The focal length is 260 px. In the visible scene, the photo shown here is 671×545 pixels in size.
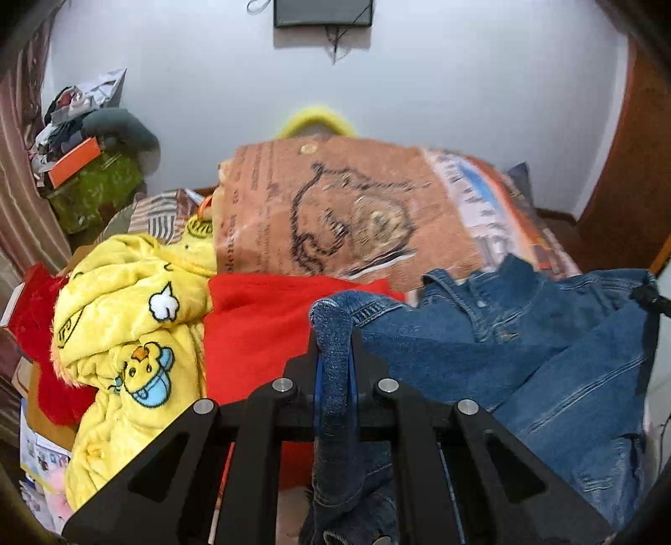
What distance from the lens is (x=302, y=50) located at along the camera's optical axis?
779mm

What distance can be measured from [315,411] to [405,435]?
2.7cm

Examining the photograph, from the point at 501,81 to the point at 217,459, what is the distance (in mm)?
1532

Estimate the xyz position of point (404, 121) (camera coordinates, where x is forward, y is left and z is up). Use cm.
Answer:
(104.8, -32.9, 70.5)

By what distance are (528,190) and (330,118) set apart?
1.13 metres

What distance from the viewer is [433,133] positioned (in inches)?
42.92

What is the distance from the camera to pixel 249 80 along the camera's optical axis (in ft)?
2.81

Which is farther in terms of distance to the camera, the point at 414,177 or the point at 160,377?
the point at 414,177

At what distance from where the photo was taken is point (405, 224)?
1.376 feet

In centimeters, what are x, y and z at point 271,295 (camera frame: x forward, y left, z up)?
(30.0, 7.6, -3.0)

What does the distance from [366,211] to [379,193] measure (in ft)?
0.19

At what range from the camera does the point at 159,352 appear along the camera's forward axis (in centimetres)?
21.2

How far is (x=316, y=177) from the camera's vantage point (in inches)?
15.44

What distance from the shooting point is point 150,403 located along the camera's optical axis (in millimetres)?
178

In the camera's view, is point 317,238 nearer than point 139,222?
Yes

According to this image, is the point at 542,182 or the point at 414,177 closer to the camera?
the point at 414,177

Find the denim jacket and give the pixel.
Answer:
[524,347]

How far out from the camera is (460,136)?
1092mm
